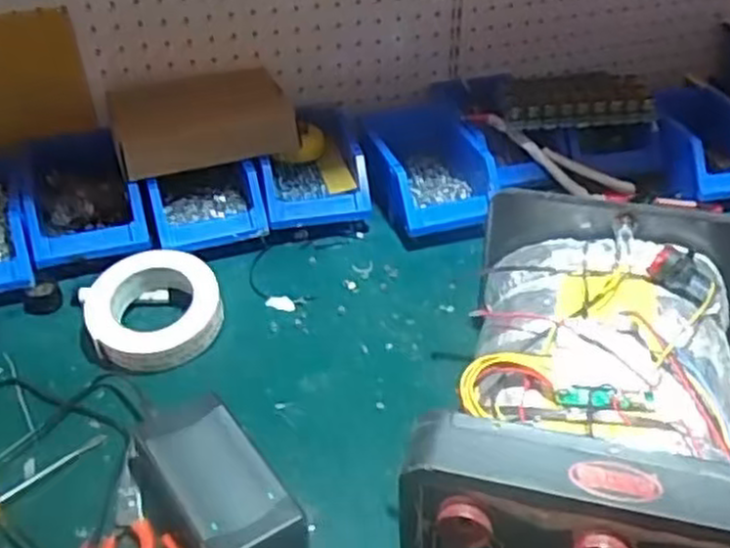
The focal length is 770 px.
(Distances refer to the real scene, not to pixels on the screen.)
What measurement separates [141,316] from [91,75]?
29.6 centimetres

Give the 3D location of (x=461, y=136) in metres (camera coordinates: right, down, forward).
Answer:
(0.113, -0.161, 0.898)

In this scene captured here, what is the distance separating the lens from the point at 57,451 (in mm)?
623

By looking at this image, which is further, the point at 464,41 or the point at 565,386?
the point at 464,41

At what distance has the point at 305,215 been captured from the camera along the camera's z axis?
2.720 feet

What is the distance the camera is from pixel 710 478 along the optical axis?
410 mm

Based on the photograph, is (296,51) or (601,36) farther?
(601,36)

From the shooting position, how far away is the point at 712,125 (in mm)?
957

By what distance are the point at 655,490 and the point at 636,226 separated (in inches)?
11.65

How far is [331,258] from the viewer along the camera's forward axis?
81.7 cm

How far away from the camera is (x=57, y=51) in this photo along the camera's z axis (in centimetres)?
83.2

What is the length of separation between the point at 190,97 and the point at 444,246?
32.8 cm

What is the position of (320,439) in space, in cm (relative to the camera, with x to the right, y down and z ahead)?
(-3.7, 13.7, 63.4)

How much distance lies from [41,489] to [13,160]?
1.344ft

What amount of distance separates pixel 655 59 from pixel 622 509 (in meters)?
0.86

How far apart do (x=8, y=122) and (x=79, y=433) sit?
1.471 feet

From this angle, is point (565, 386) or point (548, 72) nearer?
point (565, 386)

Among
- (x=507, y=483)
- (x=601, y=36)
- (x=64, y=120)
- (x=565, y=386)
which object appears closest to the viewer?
(x=507, y=483)

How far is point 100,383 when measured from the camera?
0.67 metres

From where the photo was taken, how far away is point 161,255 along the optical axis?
28.77 inches

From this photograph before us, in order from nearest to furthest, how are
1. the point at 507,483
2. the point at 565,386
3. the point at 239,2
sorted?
the point at 507,483 → the point at 565,386 → the point at 239,2

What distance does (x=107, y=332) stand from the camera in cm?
67.6

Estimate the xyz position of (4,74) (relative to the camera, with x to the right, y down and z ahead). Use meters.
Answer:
(-0.397, -0.219, 0.843)
